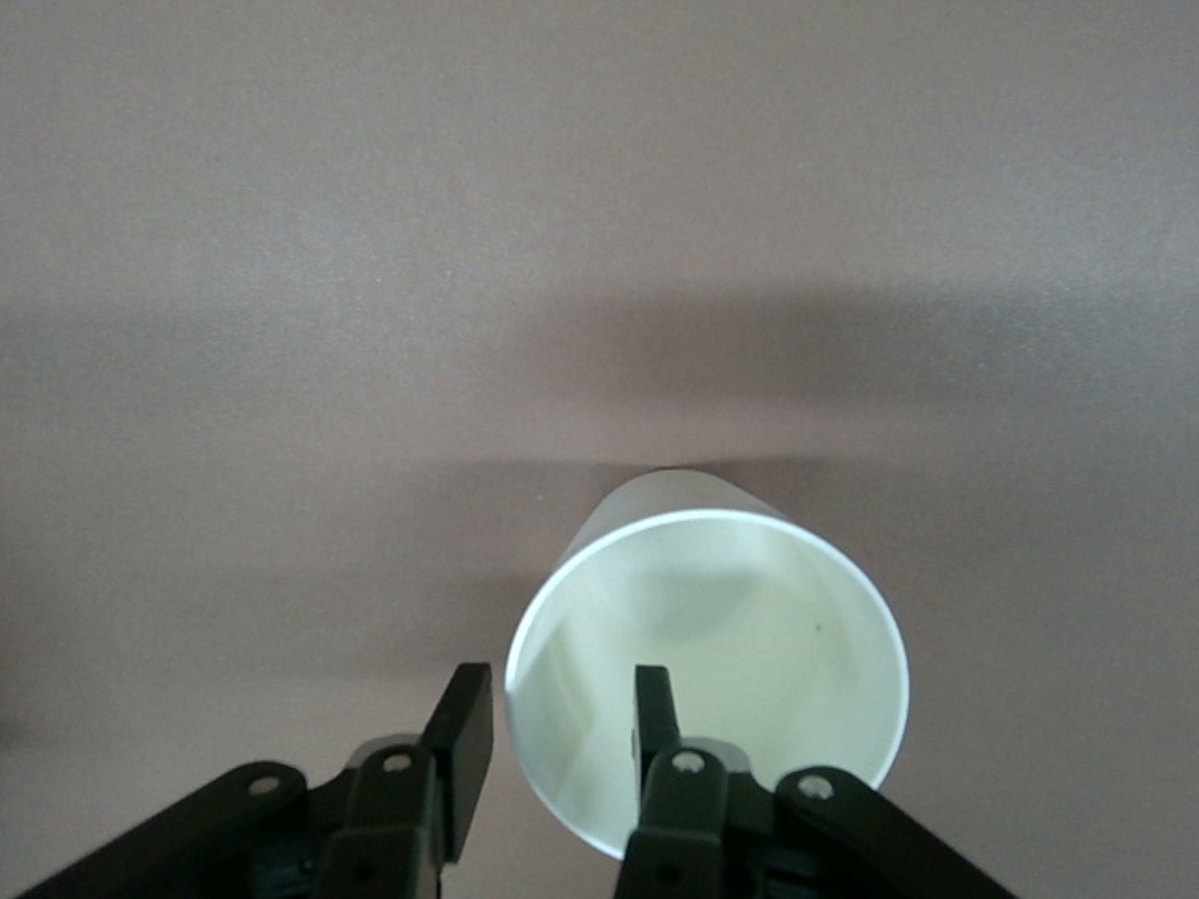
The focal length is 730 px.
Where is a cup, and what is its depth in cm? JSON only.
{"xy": [684, 575], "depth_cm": 21.7}
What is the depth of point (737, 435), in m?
0.211
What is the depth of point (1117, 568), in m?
0.218
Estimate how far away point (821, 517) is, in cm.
21.5
